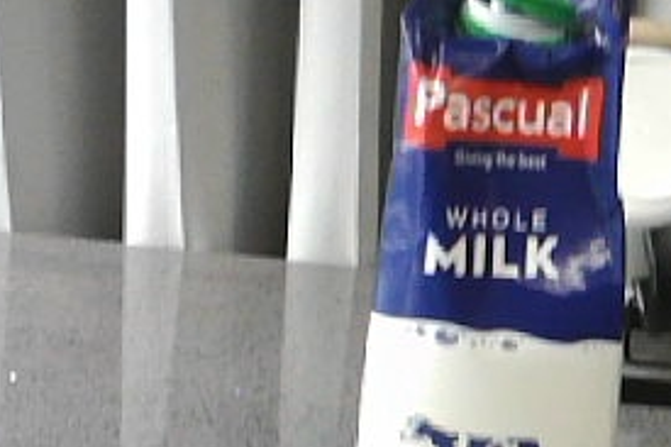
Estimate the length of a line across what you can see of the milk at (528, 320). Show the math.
True size: about 6.4 cm
Opposite edges: (377, 304), (622, 331)
Size in the image = sqrt((622 - 377)^2 + (331 - 304)^2) = 246 px
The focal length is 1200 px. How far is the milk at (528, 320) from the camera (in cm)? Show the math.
Distance from the camera = focal length * true size / size in the image = 1200 * 6.4 / 246 = 31.2 cm
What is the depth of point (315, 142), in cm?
76.5
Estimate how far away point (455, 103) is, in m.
0.296
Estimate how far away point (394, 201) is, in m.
0.302
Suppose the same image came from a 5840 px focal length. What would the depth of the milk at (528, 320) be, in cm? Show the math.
Distance from the camera = focal length * true size / size in the image = 5840 * 6.4 / 246 = 151.9 cm
